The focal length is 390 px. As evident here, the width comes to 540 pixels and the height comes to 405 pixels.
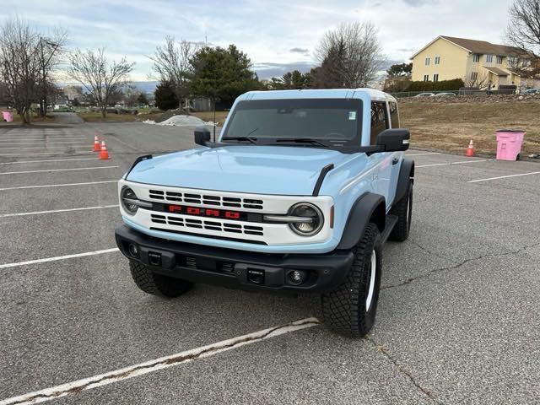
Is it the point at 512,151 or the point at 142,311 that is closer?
the point at 142,311

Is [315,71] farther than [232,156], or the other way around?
[315,71]

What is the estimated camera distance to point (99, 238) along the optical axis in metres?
5.16

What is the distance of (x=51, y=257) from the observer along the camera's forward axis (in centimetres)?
448

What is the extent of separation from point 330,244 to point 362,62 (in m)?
43.0

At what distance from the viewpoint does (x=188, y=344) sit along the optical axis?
113 inches

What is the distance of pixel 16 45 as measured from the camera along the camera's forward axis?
3036 cm

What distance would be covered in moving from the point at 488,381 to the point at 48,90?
42805 mm

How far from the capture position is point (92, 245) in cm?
491

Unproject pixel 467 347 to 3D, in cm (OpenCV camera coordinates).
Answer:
(143, 105, 283)

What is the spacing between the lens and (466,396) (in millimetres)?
2350

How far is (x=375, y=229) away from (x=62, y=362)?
2.41m

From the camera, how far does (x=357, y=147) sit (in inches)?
135

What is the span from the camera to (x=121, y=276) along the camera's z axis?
4020mm

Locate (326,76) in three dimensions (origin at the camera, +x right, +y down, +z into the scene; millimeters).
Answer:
(6443, -14270, 44219)

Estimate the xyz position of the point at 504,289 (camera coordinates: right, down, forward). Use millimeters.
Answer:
(2248, 838, 3752)

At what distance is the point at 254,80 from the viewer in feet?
185

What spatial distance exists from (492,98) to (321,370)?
34424 millimetres

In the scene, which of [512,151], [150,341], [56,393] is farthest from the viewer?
[512,151]

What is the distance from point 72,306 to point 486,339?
11.1 feet

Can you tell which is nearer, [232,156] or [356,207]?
[356,207]

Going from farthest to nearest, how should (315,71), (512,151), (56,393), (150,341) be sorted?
(315,71)
(512,151)
(150,341)
(56,393)

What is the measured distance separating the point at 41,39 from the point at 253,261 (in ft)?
129
